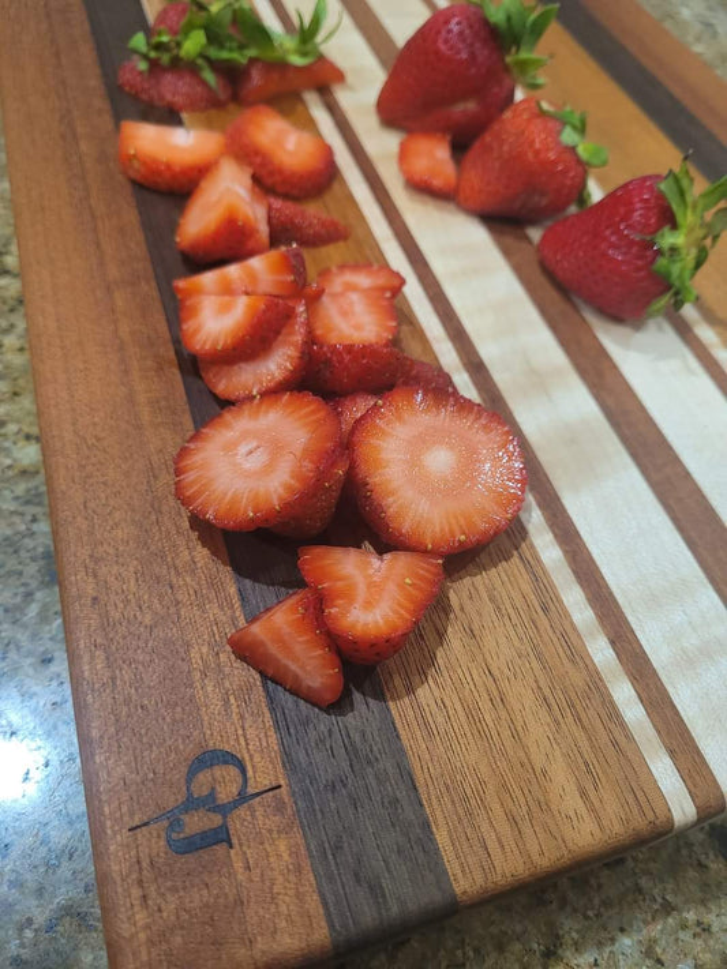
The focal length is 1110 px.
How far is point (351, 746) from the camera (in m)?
0.22
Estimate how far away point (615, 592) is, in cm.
24.7
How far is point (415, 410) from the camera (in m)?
0.24
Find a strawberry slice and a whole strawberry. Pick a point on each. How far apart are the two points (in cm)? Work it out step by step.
Strawberry slice: at (435, 470), depth ≈ 23.7 cm
Whole strawberry: at (637, 244), depth ≈ 27.6 cm
Difference across the image ≈ 7.7 cm
Depth difference = 27.6 - 23.7 = 3.9 cm
Straight-line distance = √(difference across the image² + depth difference²) = √(7.7² + 3.9²) = 8.6 cm
